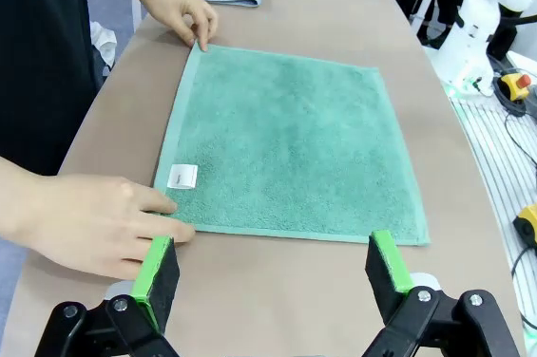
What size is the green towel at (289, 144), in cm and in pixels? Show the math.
Real span ≈ 34.2 cm
Opposite edges: (165, 134), (408, 155)
Span in the image = sqrt((408 - 165)^2 + (155 - 134)^2) = 244 px
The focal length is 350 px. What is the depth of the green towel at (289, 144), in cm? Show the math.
Distance from the camera = focal length * real span / span in the image = 350 * 34.2 / 244 = 49.1 cm
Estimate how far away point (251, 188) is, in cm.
40.3
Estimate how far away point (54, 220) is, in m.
0.23
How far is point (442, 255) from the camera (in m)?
0.38
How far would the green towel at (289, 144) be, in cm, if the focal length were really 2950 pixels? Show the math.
Distance from the camera = focal length * real span / span in the image = 2950 * 34.2 / 244 = 413.5 cm
